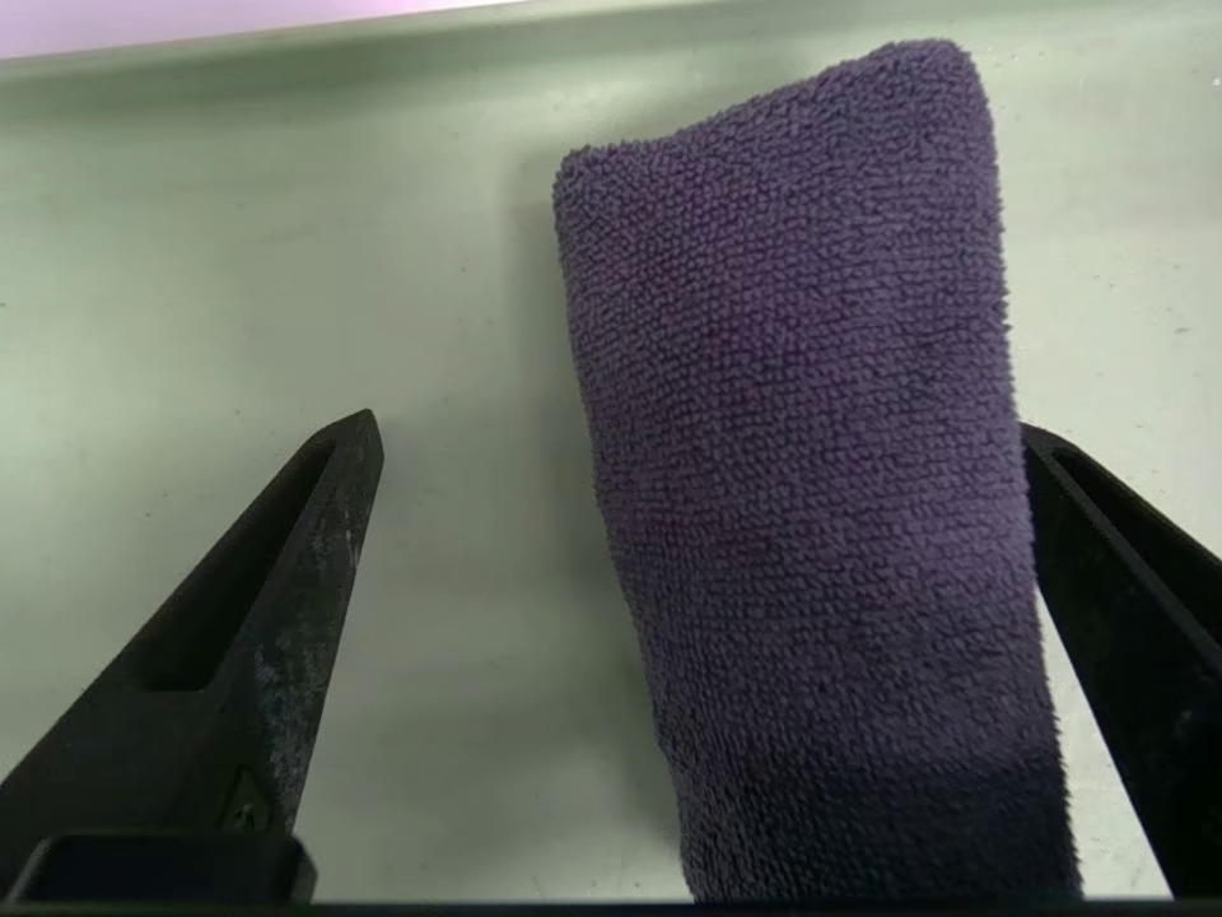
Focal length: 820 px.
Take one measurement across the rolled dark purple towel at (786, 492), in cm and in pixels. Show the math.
Real size ≈ 5.2 cm
Edges: (602, 514), (1024, 465)
Apparent size = √((1024 − 602)² + (514 − 465)²) = 425 px
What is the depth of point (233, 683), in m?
0.074
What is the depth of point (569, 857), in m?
0.138
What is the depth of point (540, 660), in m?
0.137
